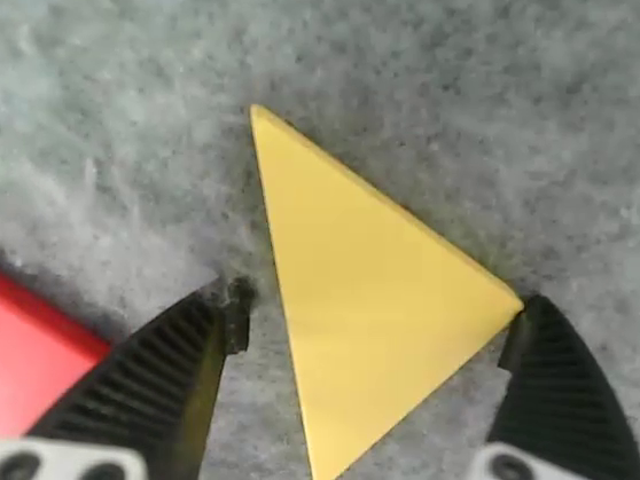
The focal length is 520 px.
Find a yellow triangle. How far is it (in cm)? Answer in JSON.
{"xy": [388, 307], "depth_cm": 10.7}
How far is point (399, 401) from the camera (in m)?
0.116
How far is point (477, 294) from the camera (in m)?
0.105
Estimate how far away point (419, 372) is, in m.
0.113
